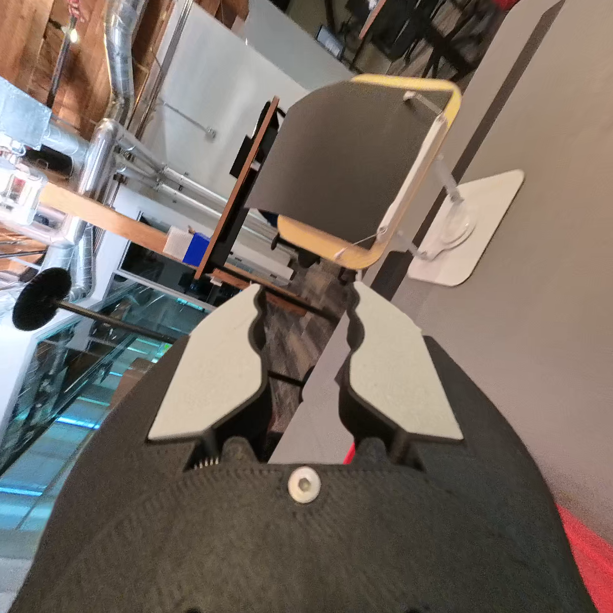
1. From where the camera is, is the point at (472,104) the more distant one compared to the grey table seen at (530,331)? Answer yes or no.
yes
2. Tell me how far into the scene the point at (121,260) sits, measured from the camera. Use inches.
about 143.7 inches
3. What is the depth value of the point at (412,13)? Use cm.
about 187.5 centimetres
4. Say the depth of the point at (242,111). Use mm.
about 4034 millimetres
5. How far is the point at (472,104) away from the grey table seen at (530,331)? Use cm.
about 64.1 centimetres
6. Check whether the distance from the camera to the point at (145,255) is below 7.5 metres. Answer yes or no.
yes
